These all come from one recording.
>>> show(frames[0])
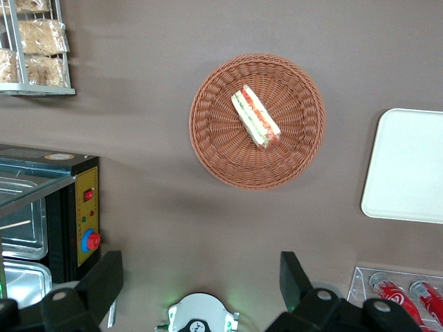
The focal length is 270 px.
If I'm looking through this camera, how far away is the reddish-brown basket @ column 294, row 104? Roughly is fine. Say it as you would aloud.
Sixty-one centimetres.
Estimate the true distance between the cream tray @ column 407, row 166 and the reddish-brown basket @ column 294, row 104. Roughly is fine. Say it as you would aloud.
Thirty-one centimetres.
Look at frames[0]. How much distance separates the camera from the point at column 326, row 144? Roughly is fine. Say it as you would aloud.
Sixty-four centimetres.
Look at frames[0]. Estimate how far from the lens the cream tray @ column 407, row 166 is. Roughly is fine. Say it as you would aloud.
Sixty-three centimetres.
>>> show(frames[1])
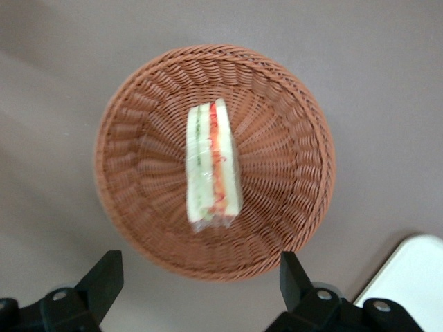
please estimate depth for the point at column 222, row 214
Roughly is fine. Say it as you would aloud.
Twenty-six centimetres.
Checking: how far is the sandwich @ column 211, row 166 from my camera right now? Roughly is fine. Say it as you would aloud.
Twenty-eight centimetres.
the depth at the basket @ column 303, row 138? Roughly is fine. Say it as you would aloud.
Thirty-three centimetres.
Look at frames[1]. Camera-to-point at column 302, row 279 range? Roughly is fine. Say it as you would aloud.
Twelve centimetres.
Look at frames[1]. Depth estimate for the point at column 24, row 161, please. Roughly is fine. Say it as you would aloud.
Forty centimetres.
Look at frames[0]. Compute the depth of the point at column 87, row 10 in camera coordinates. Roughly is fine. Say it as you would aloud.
Sixty centimetres.
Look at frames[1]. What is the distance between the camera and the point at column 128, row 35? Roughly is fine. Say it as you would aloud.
Thirty-five centimetres.
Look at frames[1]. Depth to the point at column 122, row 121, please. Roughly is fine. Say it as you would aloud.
Thirty-three centimetres.
